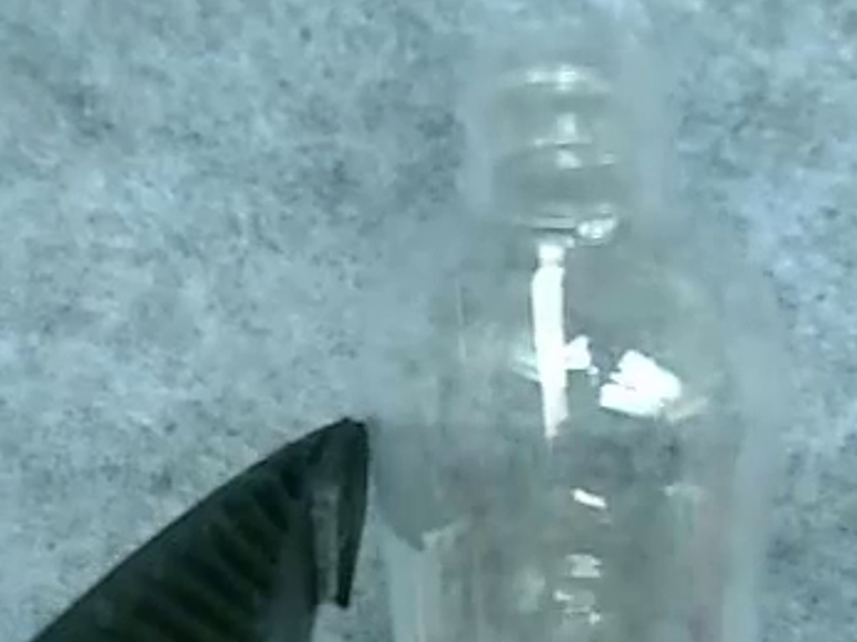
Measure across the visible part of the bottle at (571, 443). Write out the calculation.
True size ~ 4.7 cm
Edges: (381, 430), (772, 457)
Size in the image = sqrt((772 - 381)**2 + (457 - 430)**2) = 392 px
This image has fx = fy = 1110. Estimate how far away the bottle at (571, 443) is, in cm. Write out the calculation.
Distance from the camera = focal length * true size / size in the image = 1110 * 4.7 / 392 = 13.3 cm
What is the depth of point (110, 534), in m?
0.160
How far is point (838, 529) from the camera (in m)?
0.142
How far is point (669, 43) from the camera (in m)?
0.115
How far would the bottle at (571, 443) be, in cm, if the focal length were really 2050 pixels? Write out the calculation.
Distance from the camera = focal length * true size / size in the image = 2050 * 4.7 / 392 = 24.6 cm
